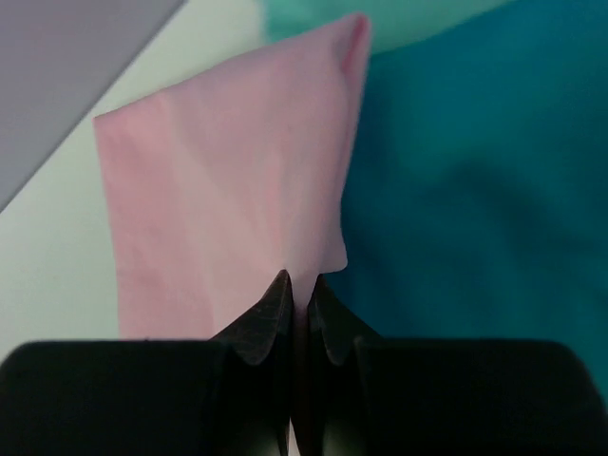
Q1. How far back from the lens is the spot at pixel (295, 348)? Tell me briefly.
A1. Relative to the camera, the spot at pixel (295, 348) sits at a depth of 103 mm.

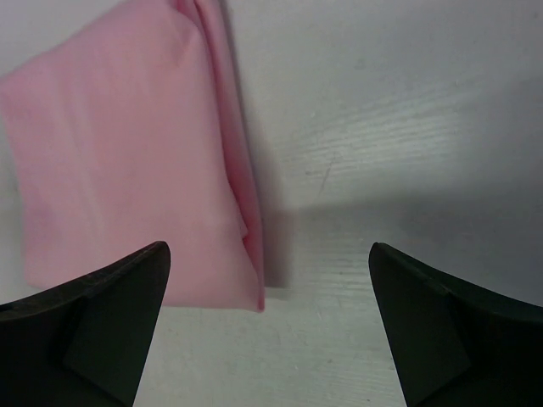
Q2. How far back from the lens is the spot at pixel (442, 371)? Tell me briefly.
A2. Relative to the camera, the spot at pixel (442, 371) sits at a depth of 84 mm.

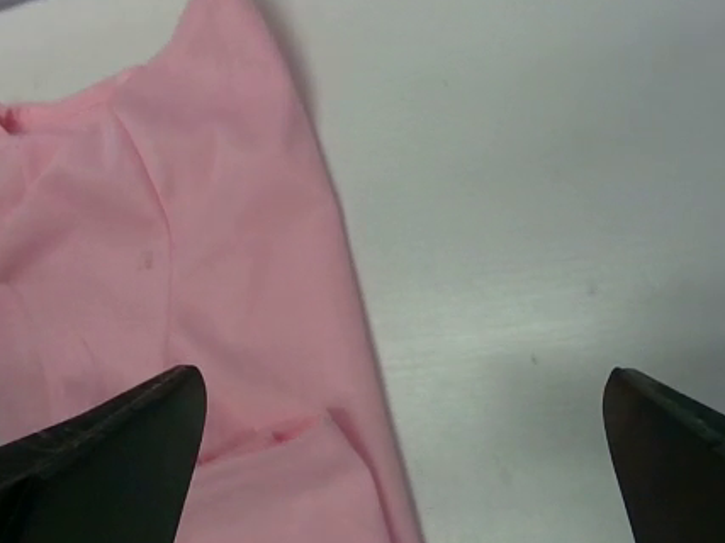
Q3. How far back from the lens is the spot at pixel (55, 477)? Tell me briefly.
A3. Relative to the camera, the spot at pixel (55, 477) sits at a depth of 90 mm.

